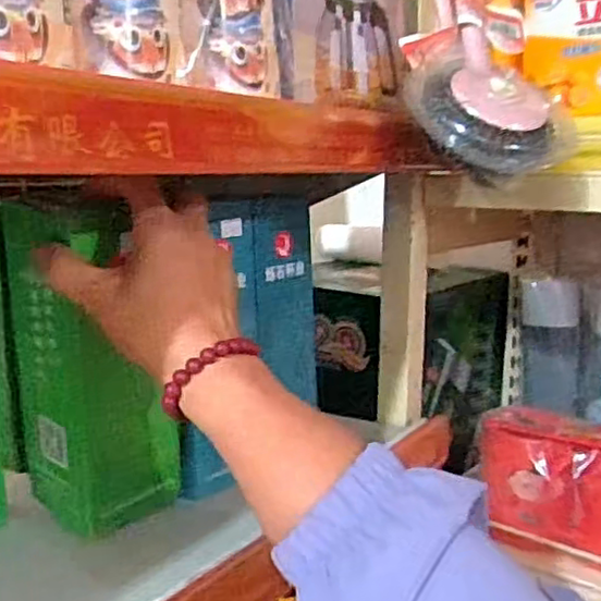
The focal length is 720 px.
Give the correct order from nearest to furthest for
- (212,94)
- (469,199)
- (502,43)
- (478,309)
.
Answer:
(212,94) → (502,43) → (469,199) → (478,309)

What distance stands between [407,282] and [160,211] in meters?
0.312

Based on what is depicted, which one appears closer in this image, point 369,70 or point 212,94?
point 212,94

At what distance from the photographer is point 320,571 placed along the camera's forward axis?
11.87 inches

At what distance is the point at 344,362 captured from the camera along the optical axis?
75.5 centimetres

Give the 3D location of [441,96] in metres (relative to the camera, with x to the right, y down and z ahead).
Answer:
(0.092, -0.133, 0.467)

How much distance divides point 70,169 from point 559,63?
46.0 cm

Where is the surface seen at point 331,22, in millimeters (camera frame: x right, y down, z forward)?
(20, -183, 470)

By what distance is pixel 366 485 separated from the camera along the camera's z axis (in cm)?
30.7

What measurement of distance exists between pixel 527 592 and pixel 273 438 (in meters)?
0.123

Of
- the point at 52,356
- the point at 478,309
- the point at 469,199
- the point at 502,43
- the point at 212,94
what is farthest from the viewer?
the point at 478,309

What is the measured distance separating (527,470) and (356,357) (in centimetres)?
19.9

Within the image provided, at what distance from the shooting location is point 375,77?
528mm

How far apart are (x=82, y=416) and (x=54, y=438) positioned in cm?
2.9

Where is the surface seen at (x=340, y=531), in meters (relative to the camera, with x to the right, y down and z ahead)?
(0.016, 0.095, 0.299)

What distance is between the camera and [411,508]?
29.7cm

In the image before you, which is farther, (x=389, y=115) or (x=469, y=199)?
(x=469, y=199)

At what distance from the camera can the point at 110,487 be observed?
0.452 metres

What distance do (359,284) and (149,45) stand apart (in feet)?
1.992

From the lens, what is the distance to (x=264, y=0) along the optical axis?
38.7 centimetres

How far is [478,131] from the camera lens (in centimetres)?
45.3

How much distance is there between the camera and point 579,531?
0.627 metres

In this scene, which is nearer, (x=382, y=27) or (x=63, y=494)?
(x=63, y=494)
